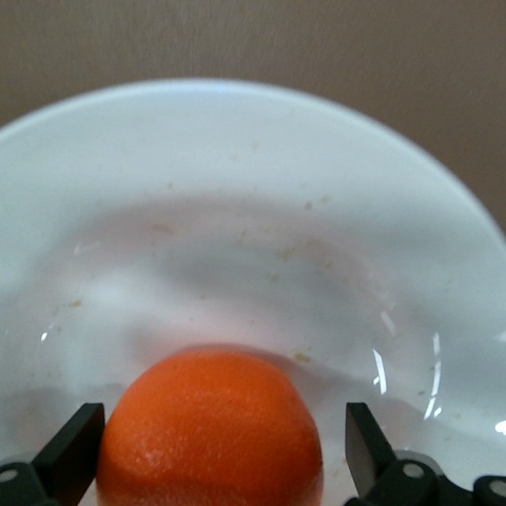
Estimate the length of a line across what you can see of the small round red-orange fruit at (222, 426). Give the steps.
True span ≈ 6.7 cm
Endpoints: (105, 426), (315, 426)
Span in the image = 315 - 105 = 210 px
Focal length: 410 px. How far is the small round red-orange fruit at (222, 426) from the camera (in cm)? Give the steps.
Depth = focal length · true span / span in the image = 410 · 6.7 / 210 = 13.1 cm
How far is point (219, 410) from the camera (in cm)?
12.2
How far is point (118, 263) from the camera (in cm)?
14.5
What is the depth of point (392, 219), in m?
0.13
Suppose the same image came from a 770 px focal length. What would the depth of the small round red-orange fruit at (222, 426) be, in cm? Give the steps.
Depth = focal length · true span / span in the image = 770 · 6.7 / 210 = 24.6 cm
